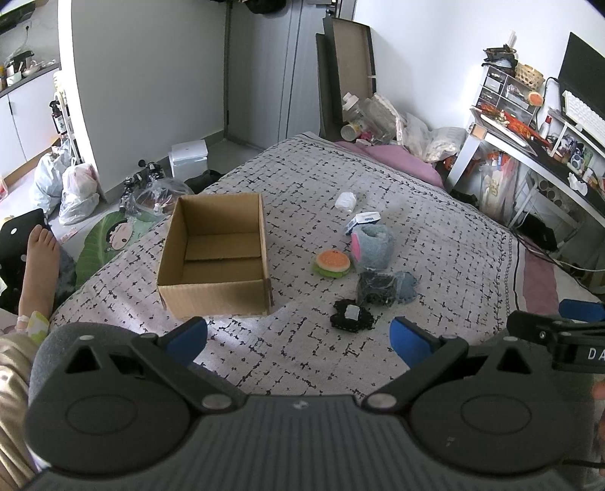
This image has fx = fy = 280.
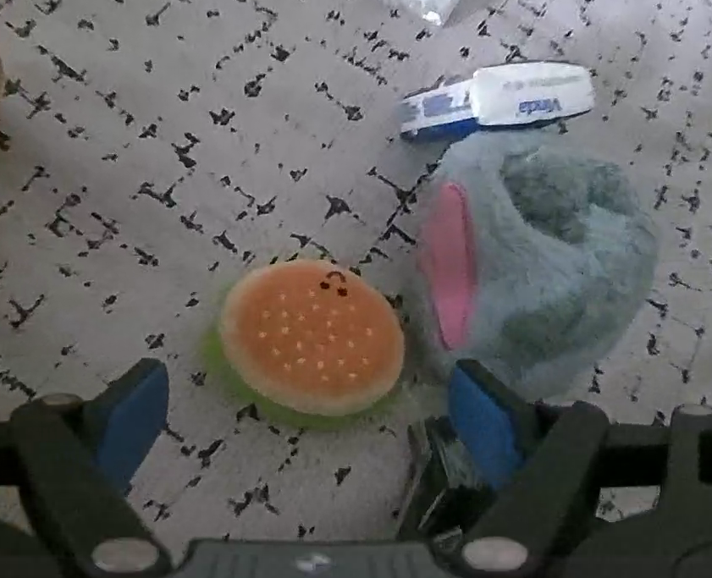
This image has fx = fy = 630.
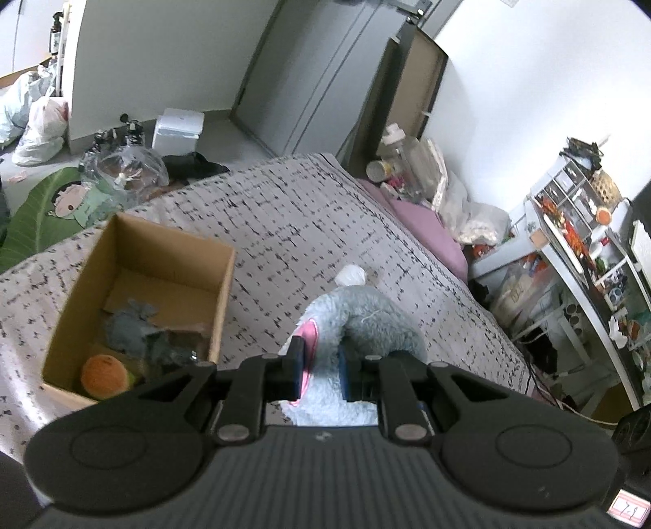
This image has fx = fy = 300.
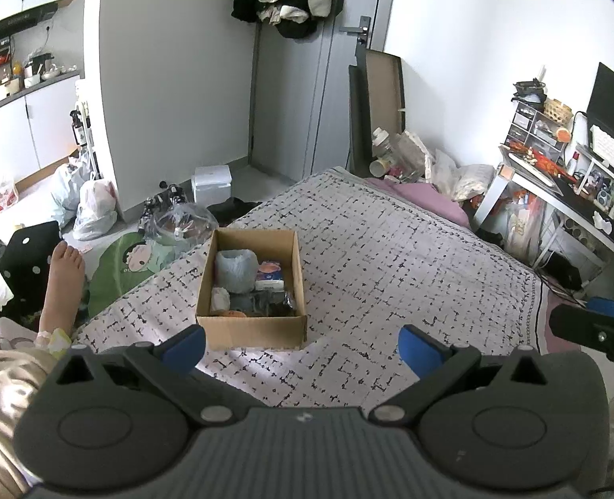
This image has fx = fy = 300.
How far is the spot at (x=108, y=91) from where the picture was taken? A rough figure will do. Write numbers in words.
nine hundred five millimetres
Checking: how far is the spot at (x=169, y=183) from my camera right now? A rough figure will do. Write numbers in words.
one thousand four hundred forty-nine millimetres
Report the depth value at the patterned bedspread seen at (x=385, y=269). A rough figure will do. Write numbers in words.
six hundred nine millimetres
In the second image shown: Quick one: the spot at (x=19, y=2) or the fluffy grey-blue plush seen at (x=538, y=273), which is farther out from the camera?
the spot at (x=19, y=2)
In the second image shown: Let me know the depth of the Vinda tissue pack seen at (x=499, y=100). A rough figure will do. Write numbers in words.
one hundred ninety-six millimetres
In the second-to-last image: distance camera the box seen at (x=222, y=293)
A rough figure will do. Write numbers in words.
two hundred ninety-two millimetres
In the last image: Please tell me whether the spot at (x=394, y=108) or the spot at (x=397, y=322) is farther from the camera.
the spot at (x=394, y=108)
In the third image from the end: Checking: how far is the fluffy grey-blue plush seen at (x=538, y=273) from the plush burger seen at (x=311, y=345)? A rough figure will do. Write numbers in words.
sixty-nine millimetres
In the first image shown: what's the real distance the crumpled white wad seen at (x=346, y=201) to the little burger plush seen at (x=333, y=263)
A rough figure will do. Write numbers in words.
one hundred eighty-five millimetres
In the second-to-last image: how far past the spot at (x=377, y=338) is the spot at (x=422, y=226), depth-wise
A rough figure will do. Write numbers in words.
five hundred fifty-nine millimetres
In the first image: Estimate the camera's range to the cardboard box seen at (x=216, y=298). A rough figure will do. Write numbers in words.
three hundred sixty-one millimetres
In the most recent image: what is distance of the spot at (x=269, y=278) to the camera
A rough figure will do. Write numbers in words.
five hundred nine millimetres
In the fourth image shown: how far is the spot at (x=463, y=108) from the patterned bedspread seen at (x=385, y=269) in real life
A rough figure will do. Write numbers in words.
eight hundred fifty-two millimetres
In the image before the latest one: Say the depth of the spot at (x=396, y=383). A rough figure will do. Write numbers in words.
eighty-two millimetres
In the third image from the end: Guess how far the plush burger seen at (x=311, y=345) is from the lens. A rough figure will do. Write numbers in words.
one hundred eighty-seven millimetres
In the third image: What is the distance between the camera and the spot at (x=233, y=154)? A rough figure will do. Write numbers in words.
one thousand three hundred thirty-one millimetres
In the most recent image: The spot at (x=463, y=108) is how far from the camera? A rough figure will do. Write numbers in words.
nine hundred seventy-five millimetres
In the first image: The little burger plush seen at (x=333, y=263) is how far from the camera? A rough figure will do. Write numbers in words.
four hundred seventy-two millimetres
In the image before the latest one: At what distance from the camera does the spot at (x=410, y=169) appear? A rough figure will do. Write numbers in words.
eight hundred seven millimetres
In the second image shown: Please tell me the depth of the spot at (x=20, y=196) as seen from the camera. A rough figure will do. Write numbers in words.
two hundred eight millimetres
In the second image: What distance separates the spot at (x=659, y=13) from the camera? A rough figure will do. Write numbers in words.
three hundred thirty-four millimetres
